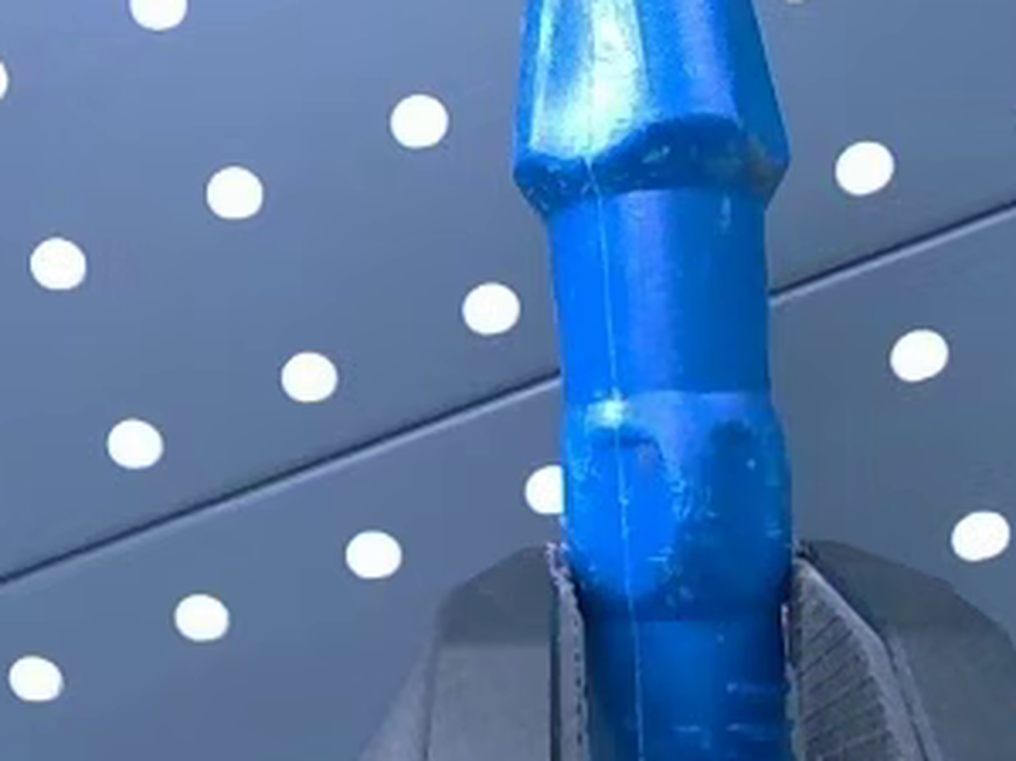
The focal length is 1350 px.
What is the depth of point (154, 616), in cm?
16.9
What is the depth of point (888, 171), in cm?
15.7
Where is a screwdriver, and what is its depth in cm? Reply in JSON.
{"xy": [647, 110], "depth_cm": 9.6}
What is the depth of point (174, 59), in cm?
16.2
